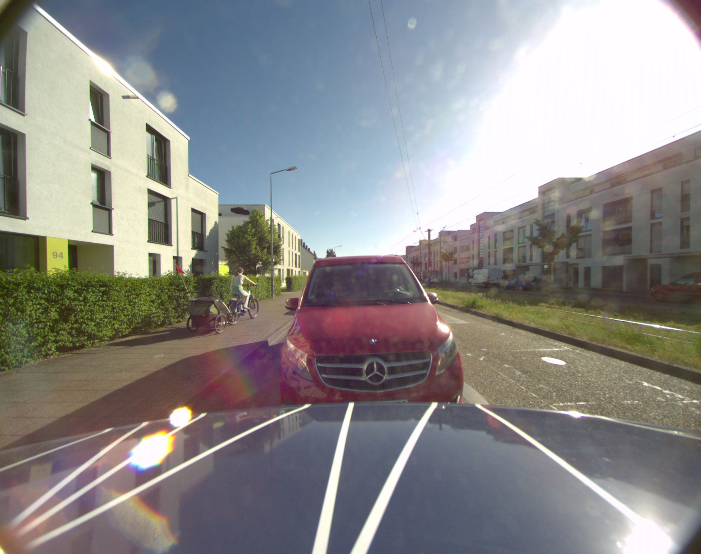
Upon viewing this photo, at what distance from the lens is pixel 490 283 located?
30.8m

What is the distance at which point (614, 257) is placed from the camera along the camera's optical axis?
23526 mm

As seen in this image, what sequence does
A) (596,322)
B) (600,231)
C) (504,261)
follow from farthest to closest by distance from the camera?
(504,261) > (600,231) > (596,322)

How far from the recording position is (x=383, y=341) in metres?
2.32

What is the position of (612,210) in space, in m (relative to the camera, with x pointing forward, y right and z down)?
(24.50, 26.00, -6.85)

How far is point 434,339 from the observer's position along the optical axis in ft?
8.11

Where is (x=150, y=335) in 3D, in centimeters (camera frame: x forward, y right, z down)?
(665, -545, 150)

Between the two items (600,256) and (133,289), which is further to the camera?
(600,256)

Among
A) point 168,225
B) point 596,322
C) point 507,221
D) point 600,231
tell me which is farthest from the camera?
point 507,221

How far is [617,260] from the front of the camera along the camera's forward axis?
76.3 feet

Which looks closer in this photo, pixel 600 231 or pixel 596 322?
pixel 596 322

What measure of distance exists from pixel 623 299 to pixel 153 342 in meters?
25.5

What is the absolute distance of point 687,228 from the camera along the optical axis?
19059 mm

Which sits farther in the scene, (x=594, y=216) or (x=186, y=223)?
(x=594, y=216)

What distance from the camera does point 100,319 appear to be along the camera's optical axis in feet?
16.8

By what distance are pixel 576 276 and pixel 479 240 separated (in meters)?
20.3

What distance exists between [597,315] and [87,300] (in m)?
15.4

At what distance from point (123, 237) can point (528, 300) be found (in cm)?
2028

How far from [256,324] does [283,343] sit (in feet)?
20.1

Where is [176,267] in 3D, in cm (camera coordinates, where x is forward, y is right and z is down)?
(1281, -915, -65)

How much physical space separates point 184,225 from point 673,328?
19.7 metres

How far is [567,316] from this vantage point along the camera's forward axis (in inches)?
390

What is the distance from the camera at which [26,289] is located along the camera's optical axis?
4.01 metres
